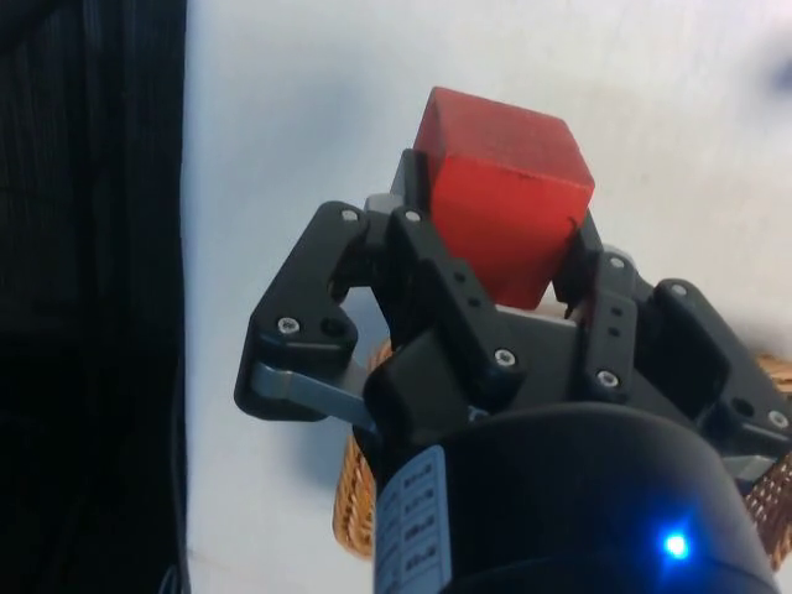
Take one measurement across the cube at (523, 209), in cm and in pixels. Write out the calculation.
True size ~ 4.4 cm
Endpoints: (429, 183), (579, 225)
Size in the image = sqrt((579 - 429)**2 + (225 - 183)**2) = 156 px
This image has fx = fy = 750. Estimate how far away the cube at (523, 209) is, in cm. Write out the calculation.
Depth = focal length * true size / size in the image = 750 * 4.4 / 156 = 21.2 cm
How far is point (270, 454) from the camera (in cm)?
50.5
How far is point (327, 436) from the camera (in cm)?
49.6
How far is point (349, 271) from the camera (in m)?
0.19
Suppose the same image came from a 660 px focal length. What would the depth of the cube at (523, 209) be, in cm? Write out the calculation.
Depth = focal length * true size / size in the image = 660 * 4.4 / 156 = 18.6 cm
